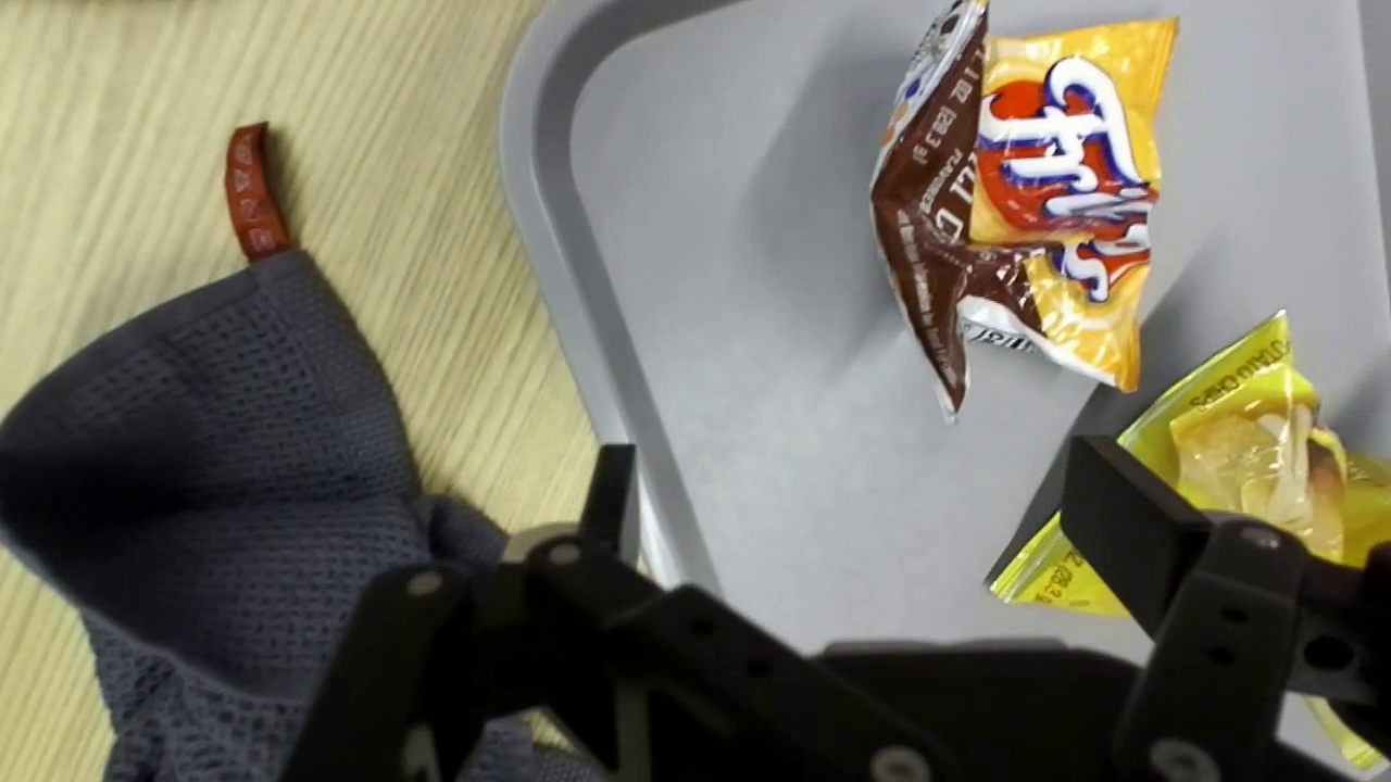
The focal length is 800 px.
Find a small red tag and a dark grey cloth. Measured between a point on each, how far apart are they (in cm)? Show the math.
Small red tag: at (258, 224), depth ≈ 23.8 cm
Dark grey cloth: at (214, 501), depth ≈ 24.4 cm
Offset across the image ≈ 8.5 cm
Depth offset = 24.4 - 23.8 = 0.6 cm
Straight-line distance = sqrt(offset across the image^2 + depth offset^2) = sqrt(8.5^2 + 0.6^2) = 8.5 cm
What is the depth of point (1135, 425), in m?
0.282
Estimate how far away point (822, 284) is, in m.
0.269
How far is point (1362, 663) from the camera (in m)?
0.112
